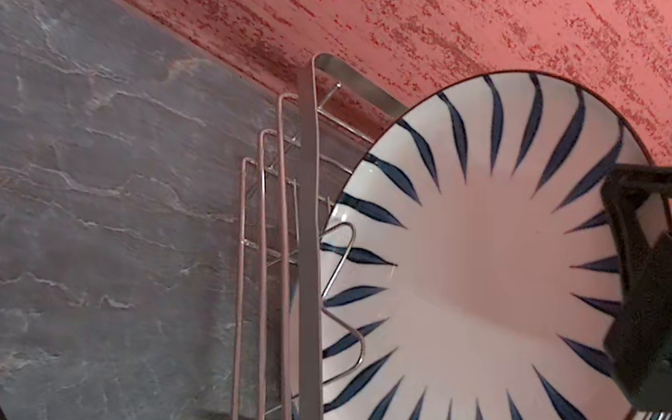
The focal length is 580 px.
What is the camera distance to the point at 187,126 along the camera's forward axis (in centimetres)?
42.8

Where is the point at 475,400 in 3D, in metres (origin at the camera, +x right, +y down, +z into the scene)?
(0.067, 0.083, 0.269)

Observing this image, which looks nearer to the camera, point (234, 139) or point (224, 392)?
point (224, 392)

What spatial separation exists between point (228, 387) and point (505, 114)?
8.14 inches

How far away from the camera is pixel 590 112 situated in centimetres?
26.4

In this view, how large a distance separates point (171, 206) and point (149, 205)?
1.4 centimetres

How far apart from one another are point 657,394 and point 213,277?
0.914ft

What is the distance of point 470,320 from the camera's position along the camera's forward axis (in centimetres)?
29.0

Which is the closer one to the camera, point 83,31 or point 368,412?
point 368,412

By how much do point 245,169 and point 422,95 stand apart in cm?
18.9

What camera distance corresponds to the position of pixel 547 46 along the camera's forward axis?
500 millimetres

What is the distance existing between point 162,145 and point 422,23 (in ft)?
0.731

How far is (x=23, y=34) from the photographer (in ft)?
1.249

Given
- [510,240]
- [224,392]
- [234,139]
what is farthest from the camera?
[234,139]

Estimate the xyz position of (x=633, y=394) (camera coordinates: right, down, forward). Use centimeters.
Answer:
(8.4, 4.9, 15.2)

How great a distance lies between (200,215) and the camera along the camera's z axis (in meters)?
0.396

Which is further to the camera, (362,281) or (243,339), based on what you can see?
(243,339)

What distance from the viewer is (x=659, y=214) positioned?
210mm

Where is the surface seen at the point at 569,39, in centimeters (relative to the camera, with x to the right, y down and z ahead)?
(21.4, -14.7, 49.3)

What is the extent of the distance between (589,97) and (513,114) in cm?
4.6

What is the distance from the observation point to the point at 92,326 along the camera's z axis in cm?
32.1

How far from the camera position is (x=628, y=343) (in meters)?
0.157

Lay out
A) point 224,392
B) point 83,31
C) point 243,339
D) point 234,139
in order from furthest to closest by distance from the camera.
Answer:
point 234,139
point 83,31
point 243,339
point 224,392
